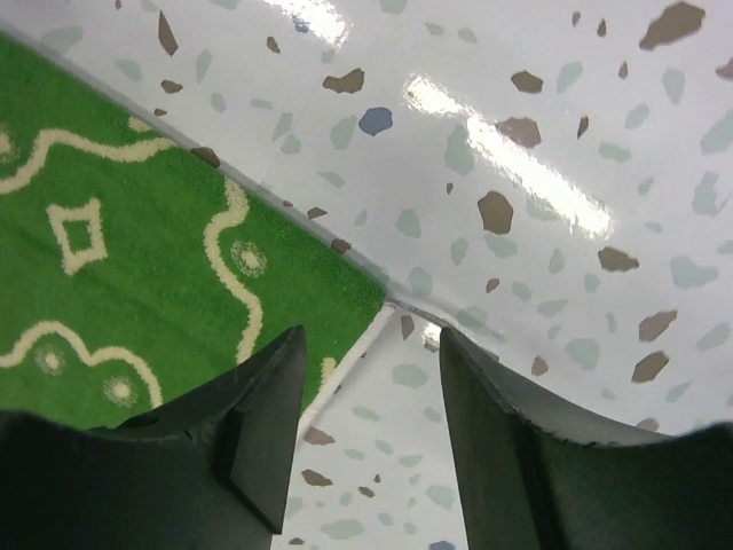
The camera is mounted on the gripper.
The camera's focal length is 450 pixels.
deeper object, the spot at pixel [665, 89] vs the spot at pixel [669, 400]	The spot at pixel [669, 400].
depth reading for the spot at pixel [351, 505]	27.7 cm.
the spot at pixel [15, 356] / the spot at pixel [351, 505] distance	22.0 cm.
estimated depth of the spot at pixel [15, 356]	26.5 cm.
